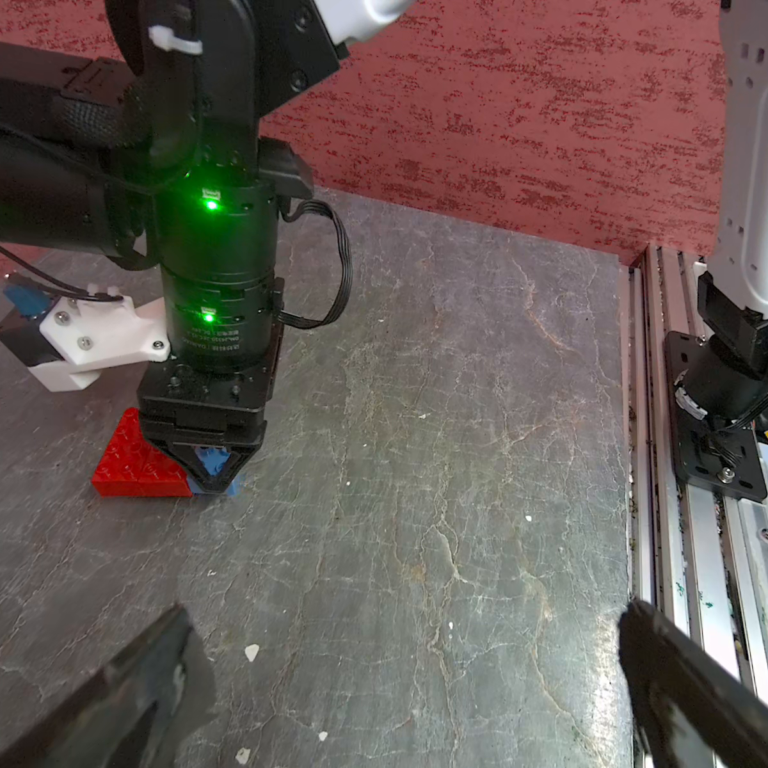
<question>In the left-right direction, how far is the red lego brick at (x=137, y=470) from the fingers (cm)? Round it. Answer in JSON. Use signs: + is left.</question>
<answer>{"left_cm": 20}</answer>
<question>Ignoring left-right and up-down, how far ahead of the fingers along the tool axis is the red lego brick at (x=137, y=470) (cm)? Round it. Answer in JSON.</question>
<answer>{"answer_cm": 19}</answer>
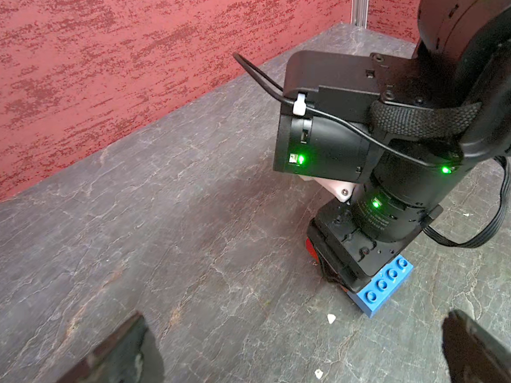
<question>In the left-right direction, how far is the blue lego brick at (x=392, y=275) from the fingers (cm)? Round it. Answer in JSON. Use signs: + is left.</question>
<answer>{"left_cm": -10}</answer>
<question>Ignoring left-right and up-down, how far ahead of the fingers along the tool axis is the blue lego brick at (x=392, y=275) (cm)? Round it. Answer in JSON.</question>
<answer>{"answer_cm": 15}</answer>
